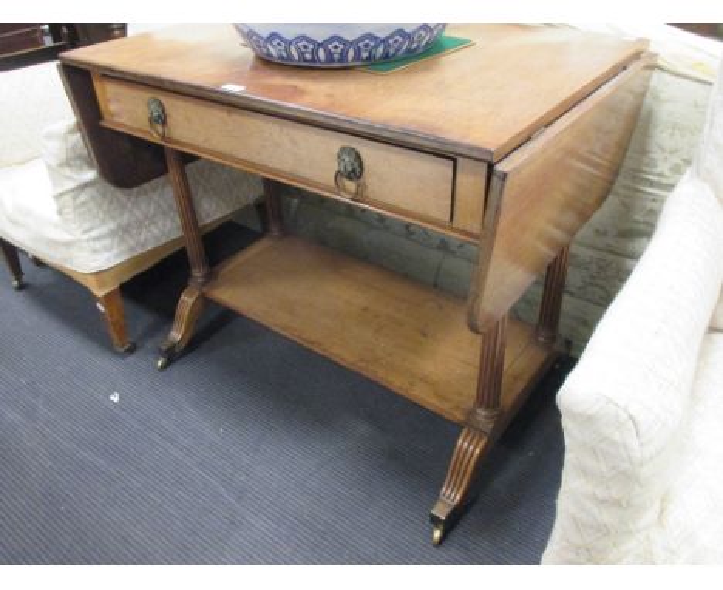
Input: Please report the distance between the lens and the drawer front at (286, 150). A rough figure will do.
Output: Around 137 centimeters.
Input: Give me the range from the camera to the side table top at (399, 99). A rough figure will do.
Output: Around 129 centimeters.
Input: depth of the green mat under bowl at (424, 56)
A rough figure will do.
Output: Around 146 centimeters.
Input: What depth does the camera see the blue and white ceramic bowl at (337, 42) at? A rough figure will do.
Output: Around 138 centimeters.
